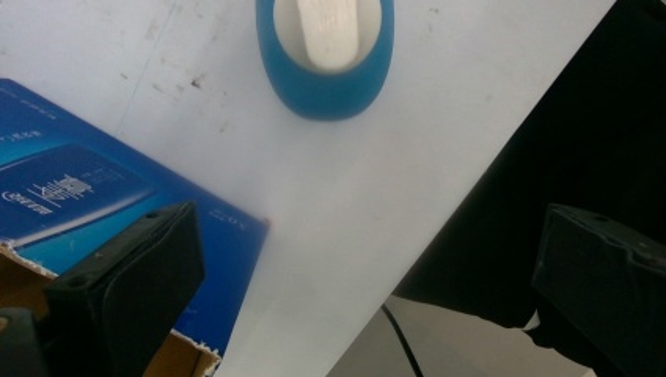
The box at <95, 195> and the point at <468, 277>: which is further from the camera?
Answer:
The point at <468, 277> is further.
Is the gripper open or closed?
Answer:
Open
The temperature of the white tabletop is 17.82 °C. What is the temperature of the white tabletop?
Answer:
17.82 °C
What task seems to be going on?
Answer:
Possibly reaching for something on a table
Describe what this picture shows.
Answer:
Two black gripper jaws are held over a white surface with a torn blue cardboard box on the left, a rounded blue and white object at the top, and black material on the right.
